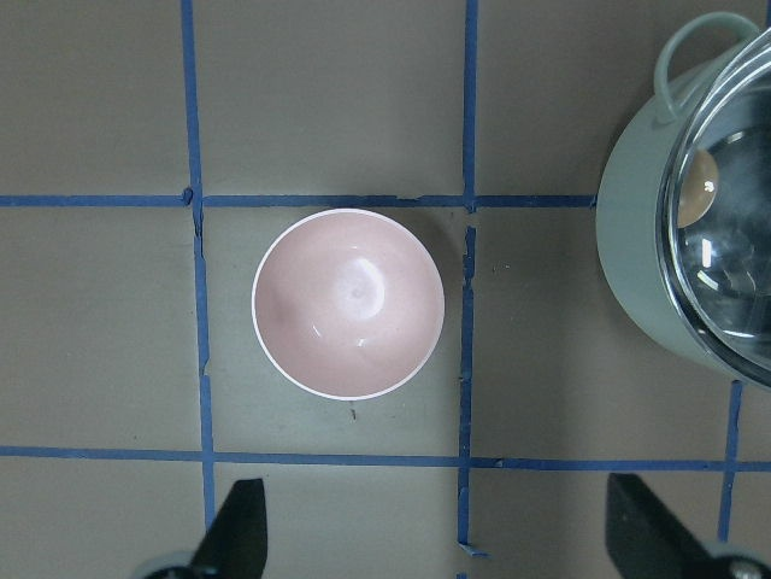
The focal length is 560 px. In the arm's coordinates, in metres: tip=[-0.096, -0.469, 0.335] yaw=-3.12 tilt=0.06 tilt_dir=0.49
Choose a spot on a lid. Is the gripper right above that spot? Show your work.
Lid: at (716, 199)
Where the gripper would land: (422, 315)
Gap right in the image ≈ 0.231 m
Gap up in the image ≈ 0.089 m
Image right, in the arm's axes = (cos(yaw), sin(yaw)) = (cos(-3.12), sin(-3.12)) = (-1.000, -0.022)
Image up, in the arm's axes = (-sin(yaw), cos(yaw)) = (0.022, -1.000)
Move = gap right × image right + gap up × image up = 0.231 × (-1.000, -0.022) + 0.089 × (0.022, -1.000) = (-0.229, -0.094) m
Goal = tip + move = (-0.096, -0.469) + (-0.229, -0.094) = (-0.325, -0.563) m
Distance to move = √((-0.229)² + (-0.094)²) = 0.248 m
Lined up (within 0.02 m)? 0.248 ≥ 0.02, so no
